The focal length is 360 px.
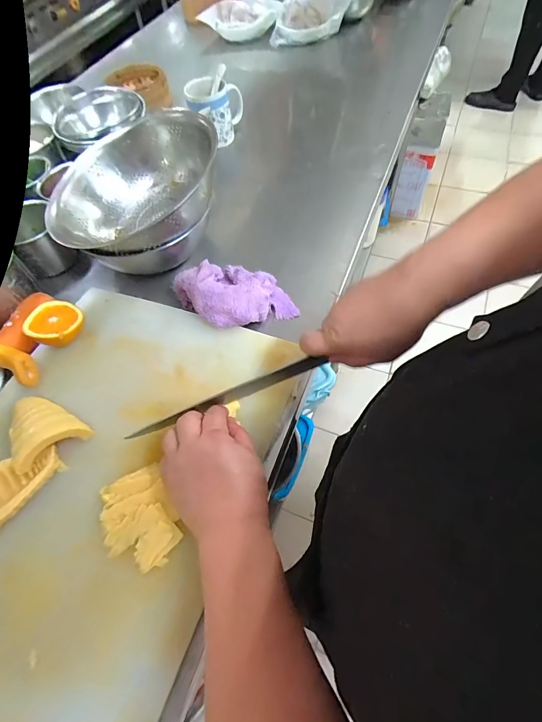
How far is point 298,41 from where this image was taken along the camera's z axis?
92.2 cm

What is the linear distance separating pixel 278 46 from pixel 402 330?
3.341 ft

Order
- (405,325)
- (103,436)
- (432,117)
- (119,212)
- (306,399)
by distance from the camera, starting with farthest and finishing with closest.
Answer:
(432,117) → (306,399) → (119,212) → (103,436) → (405,325)

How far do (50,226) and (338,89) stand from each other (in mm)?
992

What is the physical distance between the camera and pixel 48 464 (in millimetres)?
381

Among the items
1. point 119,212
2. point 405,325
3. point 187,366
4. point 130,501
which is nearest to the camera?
point 405,325

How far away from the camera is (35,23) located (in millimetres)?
1581

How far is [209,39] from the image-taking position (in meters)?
0.971

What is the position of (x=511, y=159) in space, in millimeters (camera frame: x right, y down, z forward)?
(1437, -1206, 2152)

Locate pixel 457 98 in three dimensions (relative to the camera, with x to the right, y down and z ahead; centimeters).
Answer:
(107.0, -150.7, 206.6)

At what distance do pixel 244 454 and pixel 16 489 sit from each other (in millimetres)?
249

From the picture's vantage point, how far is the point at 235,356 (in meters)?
0.468

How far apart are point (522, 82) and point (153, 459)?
283.3 cm

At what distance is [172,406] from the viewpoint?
425 millimetres

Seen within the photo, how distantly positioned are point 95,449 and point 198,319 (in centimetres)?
20.5

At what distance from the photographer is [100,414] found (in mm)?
422

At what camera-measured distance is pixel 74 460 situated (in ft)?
1.311

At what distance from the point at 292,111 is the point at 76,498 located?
50.44 inches

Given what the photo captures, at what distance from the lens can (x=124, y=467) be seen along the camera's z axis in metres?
0.392

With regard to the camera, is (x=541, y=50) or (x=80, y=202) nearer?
(x=80, y=202)

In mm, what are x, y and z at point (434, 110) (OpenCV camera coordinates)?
(742, -1135, 1632)

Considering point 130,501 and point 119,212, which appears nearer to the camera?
point 130,501

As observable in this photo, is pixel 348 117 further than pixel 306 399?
Yes
